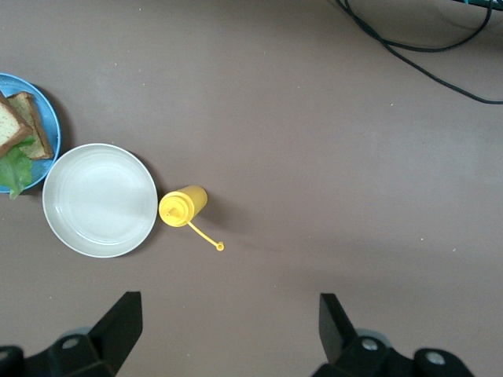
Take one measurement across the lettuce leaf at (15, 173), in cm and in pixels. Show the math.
Actual size ≈ 9.1 cm
Edges: (14, 198), (17, 144)
Apparent size = √((17 - 14)² + (198 - 144)²) = 54 px
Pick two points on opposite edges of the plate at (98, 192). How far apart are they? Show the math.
Actual size ≈ 19.7 cm
Edges: (99, 144), (99, 257)
Apparent size = 257 - 144 = 113 px
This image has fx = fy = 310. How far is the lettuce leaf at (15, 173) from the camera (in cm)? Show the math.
Distance from the camera = focal length · actual size / apparent size = 310 · 9.1 / 54 = 52.2 cm
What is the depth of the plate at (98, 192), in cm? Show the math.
Distance from the camera = focal length · actual size / apparent size = 310 · 19.7 / 113 = 54.0 cm
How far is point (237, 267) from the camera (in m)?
0.552
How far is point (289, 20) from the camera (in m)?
0.508
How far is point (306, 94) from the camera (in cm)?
52.0
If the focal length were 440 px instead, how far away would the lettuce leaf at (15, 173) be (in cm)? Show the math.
Distance from the camera = focal length · actual size / apparent size = 440 · 9.1 / 54 = 74.1 cm
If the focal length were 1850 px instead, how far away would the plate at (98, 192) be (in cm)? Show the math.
Distance from the camera = focal length · actual size / apparent size = 1850 · 19.7 / 113 = 322.5 cm
